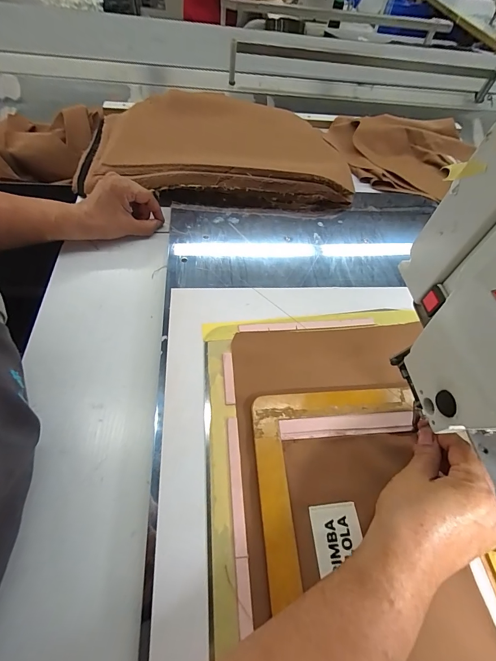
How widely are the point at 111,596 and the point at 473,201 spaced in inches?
14.87

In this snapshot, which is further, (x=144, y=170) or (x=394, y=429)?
(x=144, y=170)

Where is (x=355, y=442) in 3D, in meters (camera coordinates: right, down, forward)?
(0.103, 0.106, 0.315)

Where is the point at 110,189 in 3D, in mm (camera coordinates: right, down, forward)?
(-176, -182, 406)

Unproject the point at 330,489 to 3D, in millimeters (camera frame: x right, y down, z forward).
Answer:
(74, 140, 293)

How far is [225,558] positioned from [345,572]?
0.092 m

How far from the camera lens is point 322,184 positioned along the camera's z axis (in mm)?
497

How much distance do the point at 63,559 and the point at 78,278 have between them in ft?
0.977

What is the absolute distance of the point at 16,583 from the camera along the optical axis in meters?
0.259

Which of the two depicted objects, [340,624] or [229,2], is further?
[229,2]

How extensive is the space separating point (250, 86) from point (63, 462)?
977mm

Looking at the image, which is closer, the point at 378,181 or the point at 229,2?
the point at 378,181

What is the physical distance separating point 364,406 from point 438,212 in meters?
0.192

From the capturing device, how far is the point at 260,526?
27.1cm

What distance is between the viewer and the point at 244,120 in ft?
2.033

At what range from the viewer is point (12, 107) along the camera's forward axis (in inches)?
28.49

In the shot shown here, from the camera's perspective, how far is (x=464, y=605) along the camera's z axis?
10.03 inches

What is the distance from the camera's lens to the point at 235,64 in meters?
0.815

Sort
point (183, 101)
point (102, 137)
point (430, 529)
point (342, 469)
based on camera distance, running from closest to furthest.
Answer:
point (430, 529)
point (342, 469)
point (102, 137)
point (183, 101)

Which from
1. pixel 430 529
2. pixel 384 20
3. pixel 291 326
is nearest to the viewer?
pixel 430 529

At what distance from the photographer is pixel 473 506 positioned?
0.743 feet

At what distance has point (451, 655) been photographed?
0.785 ft

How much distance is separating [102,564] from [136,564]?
0.028 m
